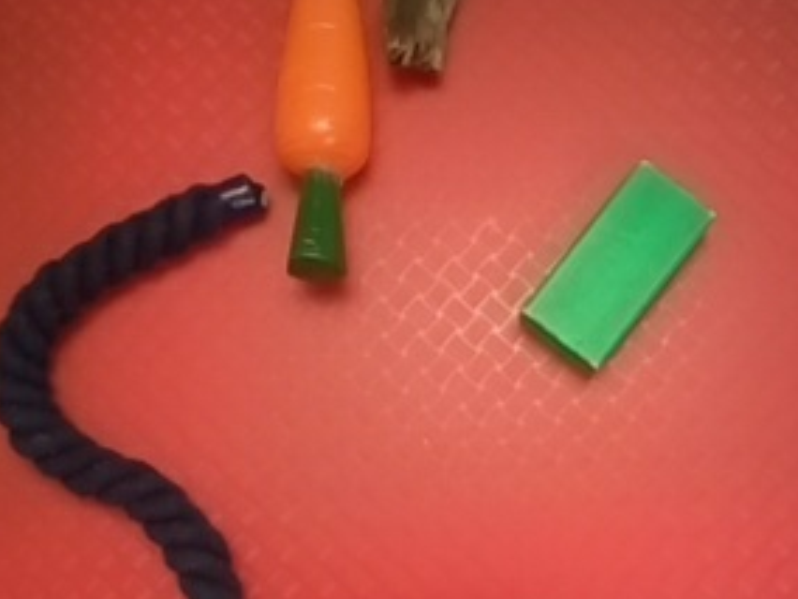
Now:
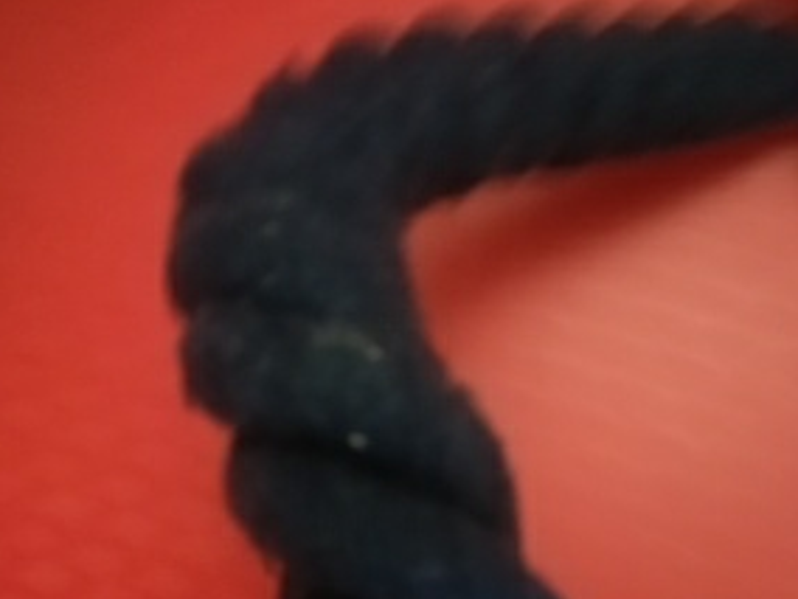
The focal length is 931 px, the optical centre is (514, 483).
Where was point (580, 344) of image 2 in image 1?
[386, 346]
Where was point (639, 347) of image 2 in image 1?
[415, 339]
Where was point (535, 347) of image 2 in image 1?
[364, 354]
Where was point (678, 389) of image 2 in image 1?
[440, 354]
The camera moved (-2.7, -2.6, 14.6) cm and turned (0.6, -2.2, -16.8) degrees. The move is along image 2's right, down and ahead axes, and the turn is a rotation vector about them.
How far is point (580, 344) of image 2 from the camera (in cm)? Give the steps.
In image 1: (386, 346)
Lens distortion: small
Corrected for the turn = (386, 346) rotated by (-0.6, 2.2, 16.8) degrees = (465, 331)
Parallax in x = 465 - 580 = -115 px
Pixels from centre = 465 - 514 = -49 px
Depth = (focal length × move right - pixels from centre × move ahead) / parallax = (931 × (-2.7) - (-49) × 14.6) / (-115) = (-2513.7 - (-715.4)) / (-115) = -1798.3 / (-115) = 15.6 cm
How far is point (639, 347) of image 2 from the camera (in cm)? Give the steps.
In image 1: (415, 339)
Lens distortion: small
Corrected for the turn = (415, 339) rotated by (-0.6, 2.2, 16.8) degrees = (495, 332)
Parallax in x = 495 - 639 = -144 px
Pixels from centre = 495 - 514 = -19 px
Depth = (focal length × move right - pixels from centre × move ahead) / parallax = (931 × (-2.7) - (-19) × 14.6) / (-144) = (-2513.7 - (-277.4)) / (-144) = -2236.3 / (-144) = 15.5 cm
